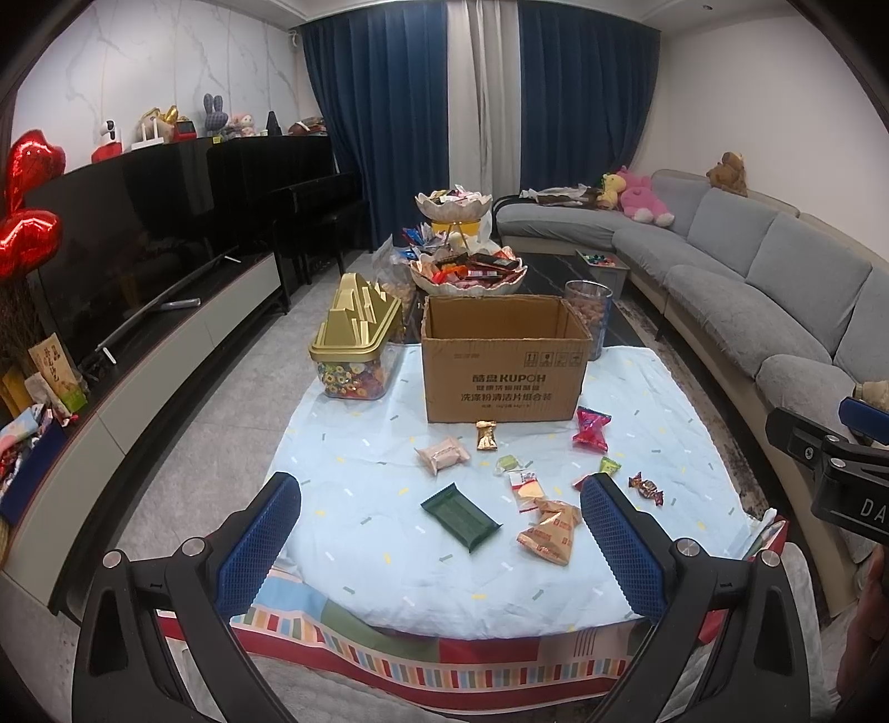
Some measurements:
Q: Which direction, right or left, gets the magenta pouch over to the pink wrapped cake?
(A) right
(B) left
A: B
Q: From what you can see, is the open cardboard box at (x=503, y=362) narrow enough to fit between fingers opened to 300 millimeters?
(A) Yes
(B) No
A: A
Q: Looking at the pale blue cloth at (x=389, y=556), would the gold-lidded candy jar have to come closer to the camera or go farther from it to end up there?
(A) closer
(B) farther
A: A
